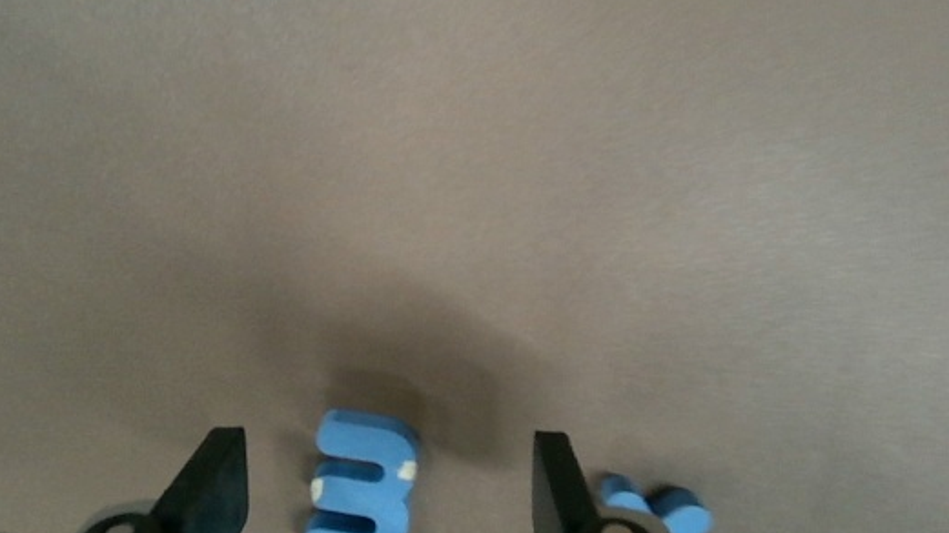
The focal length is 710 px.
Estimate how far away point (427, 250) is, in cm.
16.4
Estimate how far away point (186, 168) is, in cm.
16.4
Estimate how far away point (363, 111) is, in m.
0.16
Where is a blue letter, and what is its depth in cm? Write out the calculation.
Pixel: (361, 495)
Opposite edges: (310, 484), (411, 499)
Size in pixels = sqrt((411 - 310)**2 + (499 - 484)**2) = 102 px
Real size ~ 2.4 cm
Distance = focal length * real size / size in pixels = 710 * 2.4 / 102 = 16.7 cm
